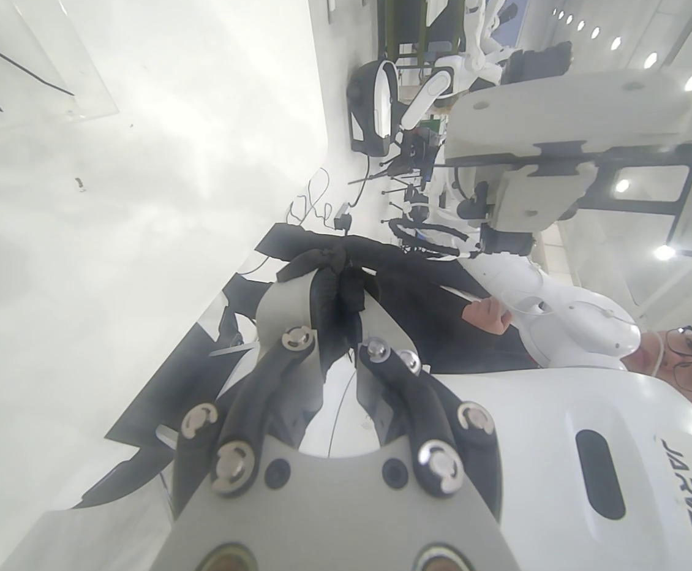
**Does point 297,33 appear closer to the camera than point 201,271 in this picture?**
no

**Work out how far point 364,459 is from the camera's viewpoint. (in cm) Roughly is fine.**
approximately 6 centimeters

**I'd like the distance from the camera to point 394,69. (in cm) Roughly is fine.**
approximately 232 centimeters

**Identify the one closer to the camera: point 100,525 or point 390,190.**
point 100,525

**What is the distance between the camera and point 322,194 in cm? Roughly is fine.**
approximately 222 centimeters

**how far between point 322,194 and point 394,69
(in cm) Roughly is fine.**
approximately 128 centimeters

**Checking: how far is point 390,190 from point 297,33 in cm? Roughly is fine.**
approximately 374 centimeters

